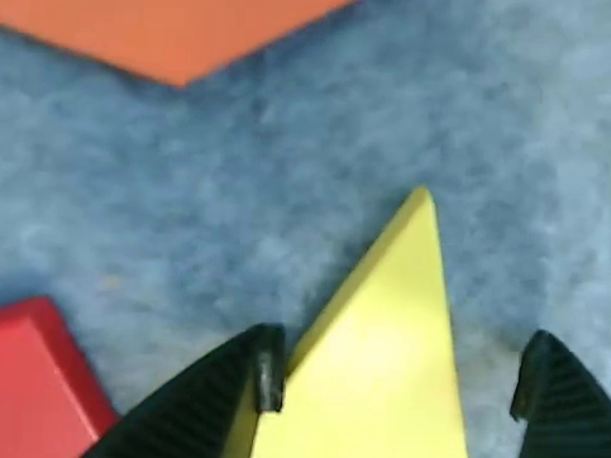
**Question:** What's the depth of the yellow triangle seen at (388,434) in this frame, in centimetres? Number only.
**Answer:** 12.5

**Question:** please estimate depth for the spot at pixel (366,106)
(in centimetres) Number only.
**Answer:** 10.3

**Question:** What's the straight distance from the spot at pixel (43,91) over to the yellow triangle seen at (388,434), in centimetres? Number only.
**Answer:** 9.7

